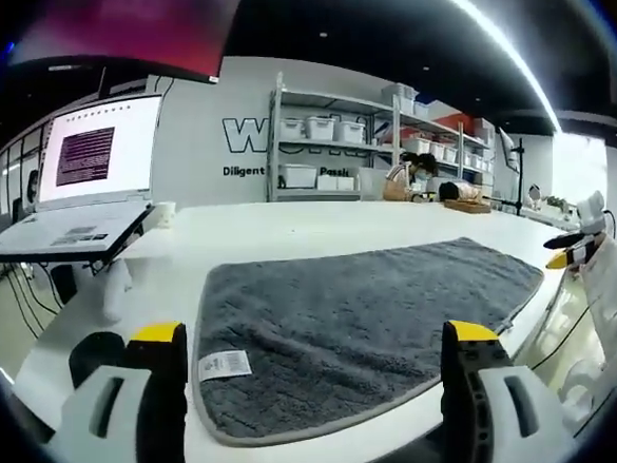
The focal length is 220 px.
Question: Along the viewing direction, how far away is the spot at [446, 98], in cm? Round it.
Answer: Approx. 325 cm.

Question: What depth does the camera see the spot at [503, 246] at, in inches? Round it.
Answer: Approx. 21 in.

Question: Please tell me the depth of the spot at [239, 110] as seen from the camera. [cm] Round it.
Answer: Approx. 247 cm.

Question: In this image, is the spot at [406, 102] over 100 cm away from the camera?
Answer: Yes.

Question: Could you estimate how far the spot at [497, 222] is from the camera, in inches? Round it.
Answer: Approx. 37 in.

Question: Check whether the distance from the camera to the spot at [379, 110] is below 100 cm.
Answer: No.

